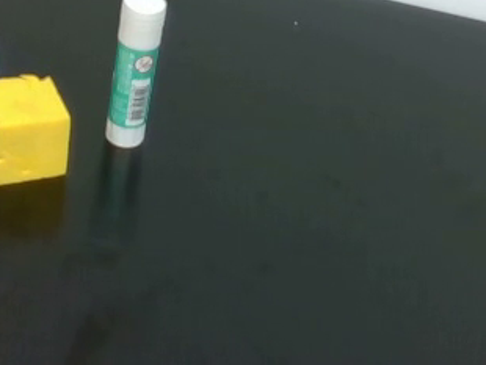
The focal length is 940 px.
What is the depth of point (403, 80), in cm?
49.5
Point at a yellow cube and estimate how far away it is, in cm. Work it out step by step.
Location: (21, 119)
Opposite edges: (15, 78), (29, 179)
Apparent size = sqrt((29 - 15)^2 + (179 - 78)^2) = 102 px
Actual size: about 4.1 cm
Depth = focal length * actual size / apparent size = 940 * 4.1 / 102 = 37.8 cm
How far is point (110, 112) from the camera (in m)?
0.405
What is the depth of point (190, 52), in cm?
46.9
